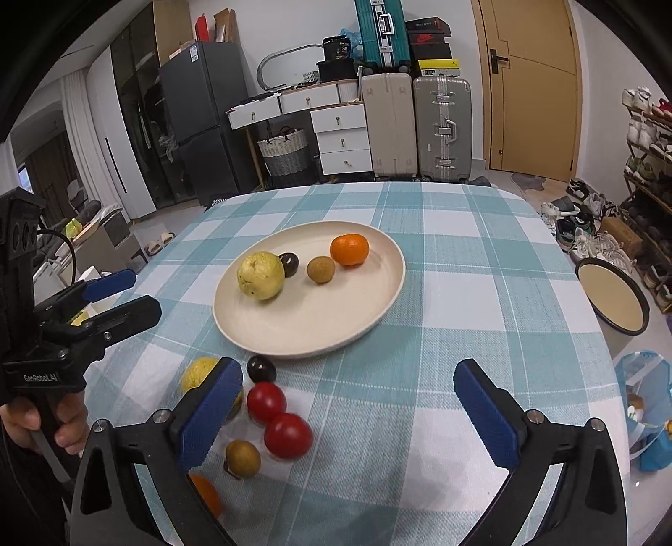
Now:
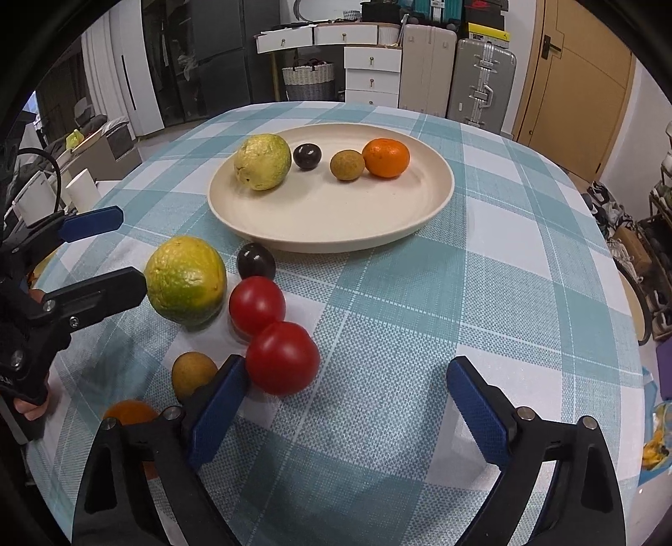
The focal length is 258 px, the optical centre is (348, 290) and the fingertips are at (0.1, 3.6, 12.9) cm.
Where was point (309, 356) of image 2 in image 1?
[306, 433]
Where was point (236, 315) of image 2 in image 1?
[253, 411]
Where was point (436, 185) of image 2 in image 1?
[393, 271]
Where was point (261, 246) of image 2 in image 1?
[263, 357]
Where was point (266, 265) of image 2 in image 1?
[269, 371]
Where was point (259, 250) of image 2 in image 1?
[262, 360]
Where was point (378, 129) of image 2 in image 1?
[341, 223]
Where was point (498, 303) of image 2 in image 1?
[450, 367]
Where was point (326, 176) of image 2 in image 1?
[306, 280]
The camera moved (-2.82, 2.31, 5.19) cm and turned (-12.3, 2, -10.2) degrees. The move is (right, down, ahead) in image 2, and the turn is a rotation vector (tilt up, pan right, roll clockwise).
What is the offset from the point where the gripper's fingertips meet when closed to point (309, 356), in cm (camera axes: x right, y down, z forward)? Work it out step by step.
Same point in image 1: (306, 433)
Lens distortion: too large to triangulate
Estimated depth ≈ 10.0 cm
Right of the camera = (x − centre x) × depth / focal length = (309 − 348) × 10.0 / 258 = -1.5 cm
Down from the camera = (y − centre y) × depth / focal length = (356 − 290) × 10.0 / 258 = 2.6 cm
From the fingertips = (right, down, depth) − fingertips = (-1.5, 2.6, 10.0) − (0.1, 3.6, 12.9) = (-1.6, -1.0, -2.9) cm
Between the fingers? maybe
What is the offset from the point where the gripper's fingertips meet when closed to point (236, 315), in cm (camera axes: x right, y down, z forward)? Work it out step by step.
Same point in image 1: (253, 411)
Lens distortion: too large to triangulate
Estimated depth ≈ 11.3 cm
Right of the camera ≈ -5.3 cm
Down from the camera ≈ 1.2 cm
From the fingertips = (right, down, depth) − fingertips = (-5.3, 1.2, 11.3) − (0.1, 3.6, 12.9) = (-5.4, -2.4, -1.6) cm
Between the fingers? no
